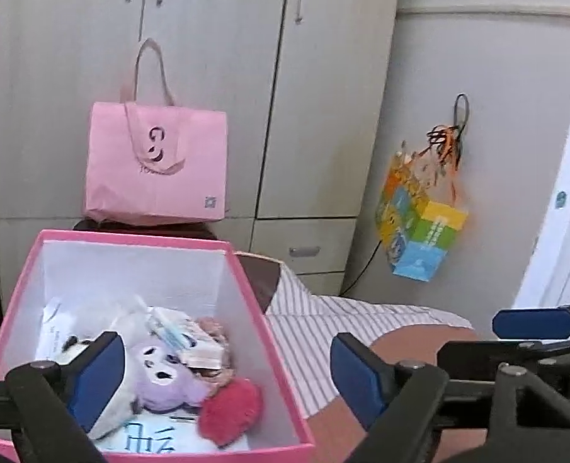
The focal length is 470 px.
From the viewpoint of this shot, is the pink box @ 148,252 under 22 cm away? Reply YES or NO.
NO
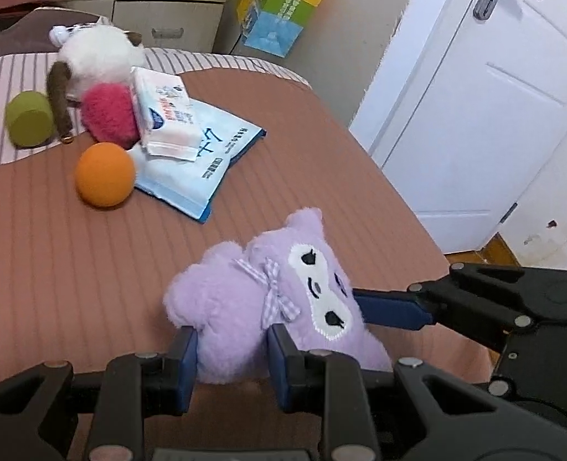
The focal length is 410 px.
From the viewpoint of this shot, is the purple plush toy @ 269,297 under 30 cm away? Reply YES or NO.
YES
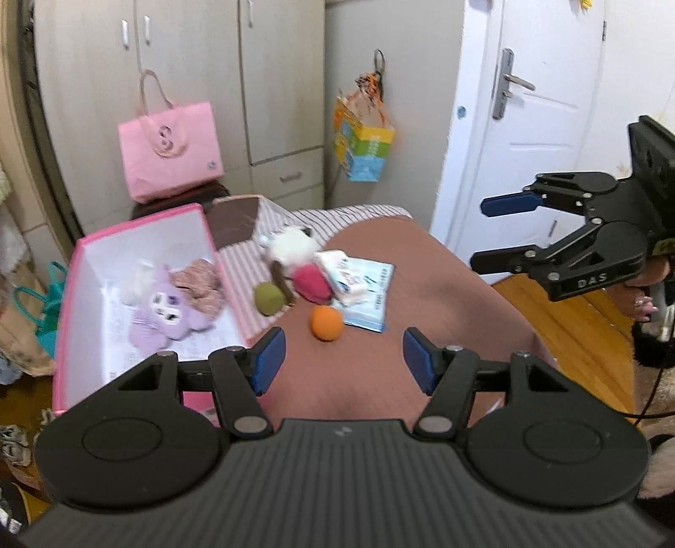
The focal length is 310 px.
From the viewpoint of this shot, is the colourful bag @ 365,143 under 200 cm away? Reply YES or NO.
YES
